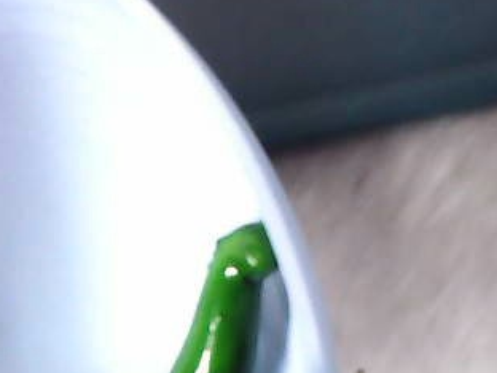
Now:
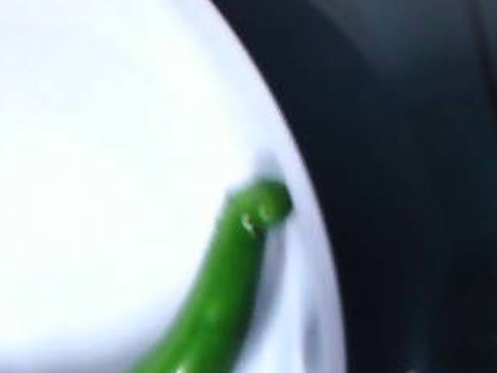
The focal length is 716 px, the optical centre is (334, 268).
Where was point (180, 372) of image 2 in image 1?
moved
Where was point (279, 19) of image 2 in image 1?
out of view
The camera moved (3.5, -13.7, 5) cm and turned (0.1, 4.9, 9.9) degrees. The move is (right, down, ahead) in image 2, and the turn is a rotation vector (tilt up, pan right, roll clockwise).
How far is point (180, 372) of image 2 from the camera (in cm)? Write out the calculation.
In image 1: it moved, so can't triangulate
Estimated depth ≈ 14.1 cm
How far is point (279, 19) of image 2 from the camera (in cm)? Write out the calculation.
In image 1: out of view, so can't triangulate
Estimated depth ≈ 14.7 cm
